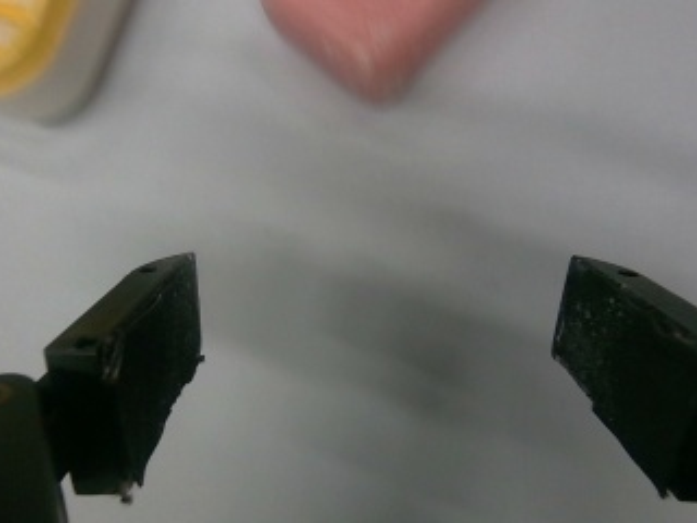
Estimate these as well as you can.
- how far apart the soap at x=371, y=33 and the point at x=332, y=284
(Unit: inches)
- 3.0 inches
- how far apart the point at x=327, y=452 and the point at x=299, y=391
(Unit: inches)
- 0.8 inches
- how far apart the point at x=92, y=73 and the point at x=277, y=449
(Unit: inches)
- 5.4 inches
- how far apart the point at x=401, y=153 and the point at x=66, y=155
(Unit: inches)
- 4.7 inches
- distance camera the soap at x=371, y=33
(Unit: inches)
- 5.3 inches
